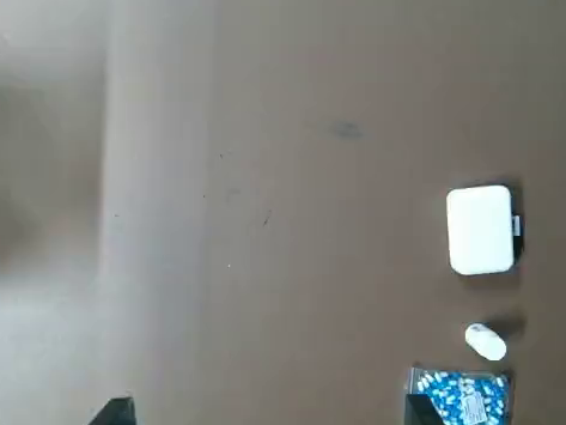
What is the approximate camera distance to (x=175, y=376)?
2.011 feet

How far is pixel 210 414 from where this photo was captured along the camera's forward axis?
61.5cm

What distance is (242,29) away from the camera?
0.589 metres

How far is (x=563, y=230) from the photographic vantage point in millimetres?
597

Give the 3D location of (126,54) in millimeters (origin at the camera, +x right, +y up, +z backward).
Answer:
(-194, 196, -592)

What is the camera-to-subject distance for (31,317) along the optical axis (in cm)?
61.2

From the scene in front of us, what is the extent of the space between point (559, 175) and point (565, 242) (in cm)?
8.9

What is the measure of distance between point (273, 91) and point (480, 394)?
48.5cm

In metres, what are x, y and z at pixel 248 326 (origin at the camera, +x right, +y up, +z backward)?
(-0.045, -0.151, -0.608)

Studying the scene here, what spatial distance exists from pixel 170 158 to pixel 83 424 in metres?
0.379

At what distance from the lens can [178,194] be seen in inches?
23.63

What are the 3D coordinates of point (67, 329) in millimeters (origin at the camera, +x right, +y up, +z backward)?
(-284, -156, -612)

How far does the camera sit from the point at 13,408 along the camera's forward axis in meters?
0.620

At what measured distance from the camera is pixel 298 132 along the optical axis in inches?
23.42

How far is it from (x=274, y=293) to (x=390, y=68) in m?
0.324

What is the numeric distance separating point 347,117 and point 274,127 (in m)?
0.093

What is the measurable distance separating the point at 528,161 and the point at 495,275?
6.13 inches

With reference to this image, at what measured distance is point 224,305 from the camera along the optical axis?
0.607 m
